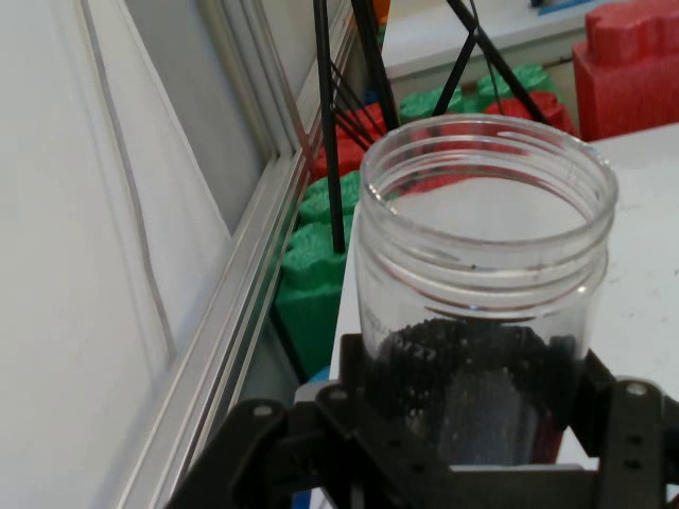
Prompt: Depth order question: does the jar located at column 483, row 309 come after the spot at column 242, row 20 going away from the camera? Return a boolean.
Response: false

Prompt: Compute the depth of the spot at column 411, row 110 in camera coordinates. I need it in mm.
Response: approximately 1216 mm

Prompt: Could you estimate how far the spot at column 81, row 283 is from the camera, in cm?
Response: approximately 60.4 cm

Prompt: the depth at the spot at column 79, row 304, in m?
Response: approximately 0.595 m

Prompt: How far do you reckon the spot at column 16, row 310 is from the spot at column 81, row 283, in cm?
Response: approximately 8.6 cm

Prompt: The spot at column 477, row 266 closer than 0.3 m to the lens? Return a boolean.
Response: true

